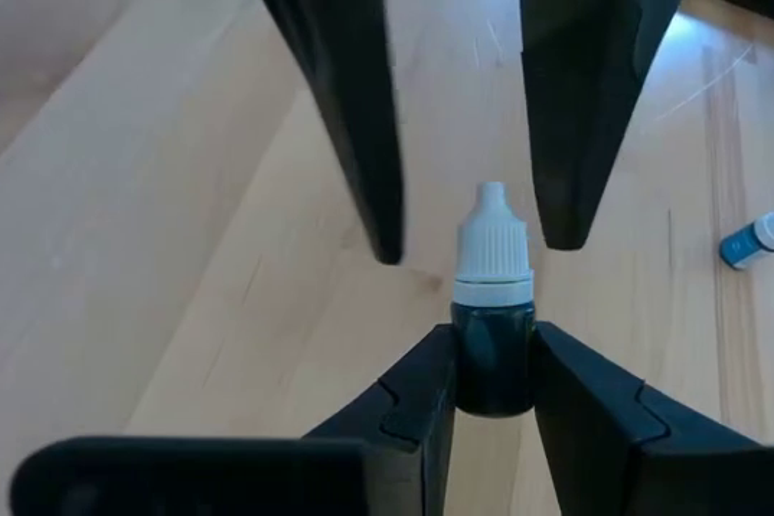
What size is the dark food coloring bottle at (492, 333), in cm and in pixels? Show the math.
True size ≈ 5.0 cm
Edge pixels: (492, 182), (492, 415)
Size in the image = 415 − 182 = 233 px
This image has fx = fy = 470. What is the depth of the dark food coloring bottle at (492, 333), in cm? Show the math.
Depth = focal length × true size ÷ size in the image = 470 × 5.0 ÷ 233 = 10.1 cm
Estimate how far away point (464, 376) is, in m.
0.097
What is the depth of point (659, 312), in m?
0.226
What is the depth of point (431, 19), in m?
0.276
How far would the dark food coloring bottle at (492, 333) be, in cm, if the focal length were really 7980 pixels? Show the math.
Depth = focal length × true size ÷ size in the image = 7980 × 5.0 ÷ 233 = 171.2 cm
